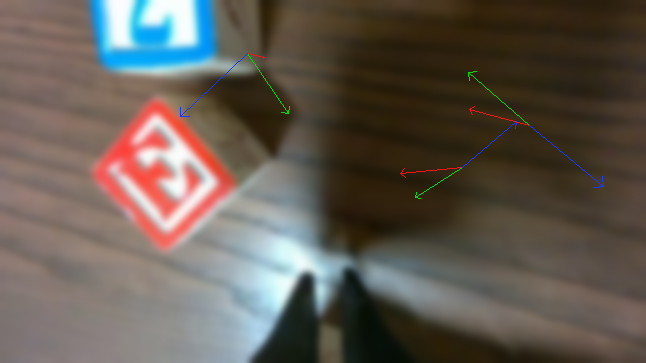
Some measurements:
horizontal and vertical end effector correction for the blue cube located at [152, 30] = Left by 4 cm and up by 7 cm.
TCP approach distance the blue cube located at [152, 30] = 1 cm.
